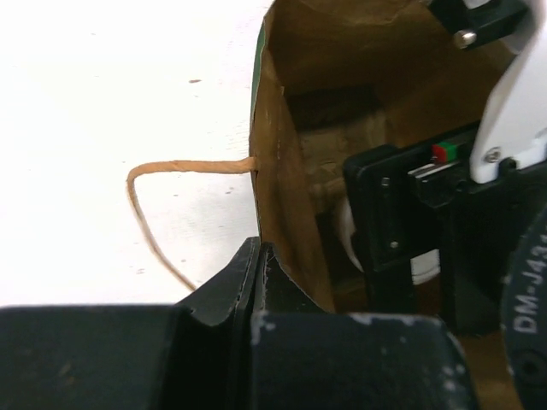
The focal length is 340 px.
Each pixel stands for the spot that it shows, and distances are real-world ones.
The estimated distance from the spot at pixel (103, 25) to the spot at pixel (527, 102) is 41.8 centimeters.
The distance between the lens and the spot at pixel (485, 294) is 13.7 centimeters.
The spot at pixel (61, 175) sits 38.9 centimeters from the camera.
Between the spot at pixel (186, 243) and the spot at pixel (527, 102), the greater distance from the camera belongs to the spot at pixel (186, 243).
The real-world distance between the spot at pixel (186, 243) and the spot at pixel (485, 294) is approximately 32.4 centimeters.
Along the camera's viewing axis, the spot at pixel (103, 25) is 37.3 centimeters out.
